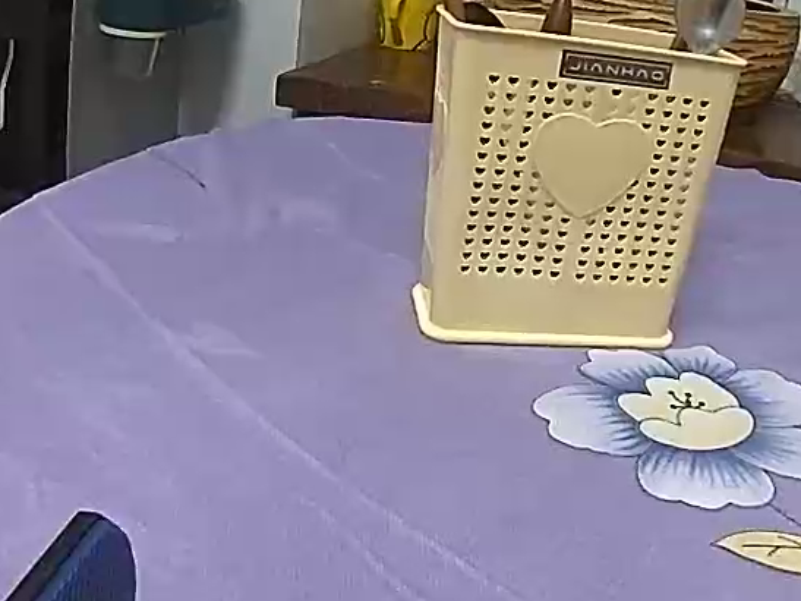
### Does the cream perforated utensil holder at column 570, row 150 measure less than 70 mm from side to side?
no

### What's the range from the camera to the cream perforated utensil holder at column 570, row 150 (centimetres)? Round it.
41 cm

